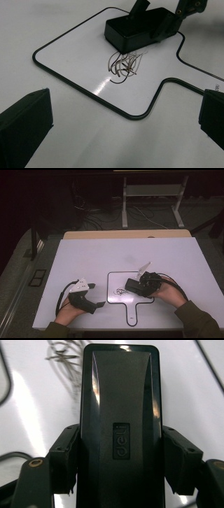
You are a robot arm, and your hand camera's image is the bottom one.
What's the distance between the black eraser at (119, 427) and the spot at pixel (216, 454)?
(A) 2.5 inches
(B) 3.6 inches
(C) 5.1 inches
(D) 1.8 inches
B
depth of the black eraser at (119, 427)
(A) 6.5 inches
(B) 4.5 inches
(C) 3.1 inches
C
Find the depth of the spot at pixel (164, 391).
(A) 5.0 inches
(B) 9.1 inches
A
Pick the farther one: the spot at pixel (200, 476) or the spot at pixel (216, 454).
(A) the spot at pixel (200, 476)
(B) the spot at pixel (216, 454)
B
Determine whether the spot at pixel (173, 415) or the spot at pixel (116, 392) is closer to the camera.
(A) the spot at pixel (173, 415)
(B) the spot at pixel (116, 392)
B
How far back from the lens is the spot at pixel (131, 355)?
(A) 0.9 inches
(B) 0.5 inches
(C) 1.7 inches
(D) 3.4 inches
D
Would you say the spot at pixel (122, 379) sits under 1.7 inches away from the camera?
(A) Yes
(B) No
B
